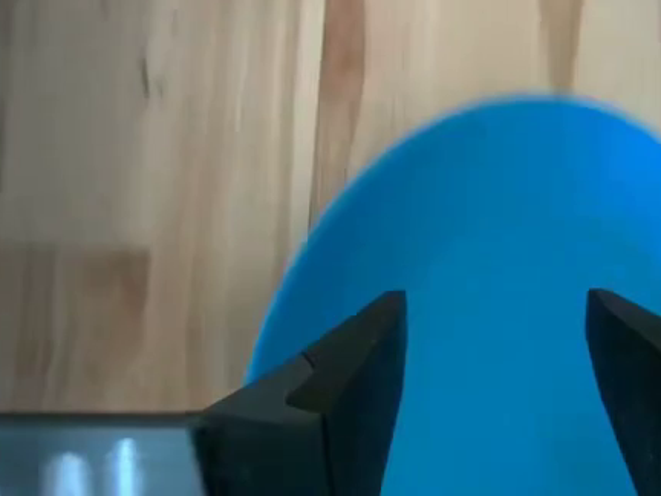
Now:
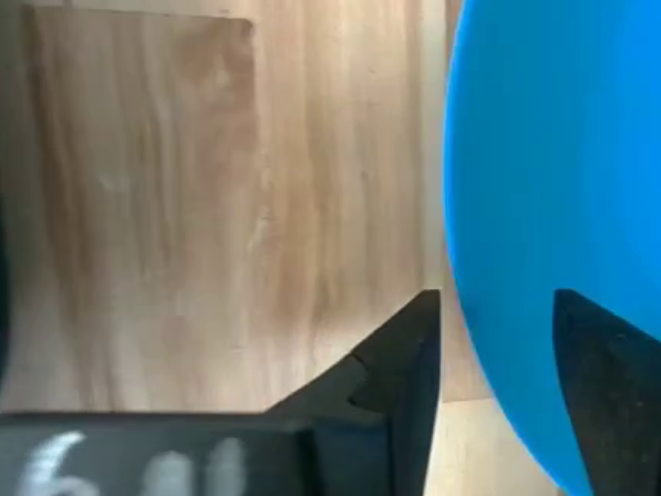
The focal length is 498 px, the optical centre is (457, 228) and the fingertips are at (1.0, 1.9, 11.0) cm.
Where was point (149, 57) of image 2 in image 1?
[56, 287]
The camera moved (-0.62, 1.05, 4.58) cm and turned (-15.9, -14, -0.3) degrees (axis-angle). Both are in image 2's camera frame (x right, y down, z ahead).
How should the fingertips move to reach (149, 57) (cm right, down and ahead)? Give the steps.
Match in image 1: (56, 287)
Lens distortion: small
Without the rotation = (56, 287) rotated by (15.9, 14, 0.3) degrees = (225, 147)
Parallax in y = 147 - 57 = 90 px
Pixels from centre = 147 - 228 = -81 px
Depth = (focal length · move down - pixels from centre · move ahead) / parallax = (498 · 1.05 - (-81) · 4.58) / 90 = (522.9 - (-370.98)) / 90 = 893.88 / 90 = 9.9 cm
Right of the camera = (x - centre x) · depth / focal length = (149 - 457) · 9.9 / 498 = -6.1 cm
Down from the camera = (y - centre y) · depth / focal length = (57 - 228) · 9.9 / 498 = -3.4 cm
Offset = (right, down, depth) - fingertips = (-6.1, -3.4, 9.9) - (1.0, 1.9, 11.0) = (-7.1, -5.3, -1.1) cm
Would the fingertips close on that exact spot? no
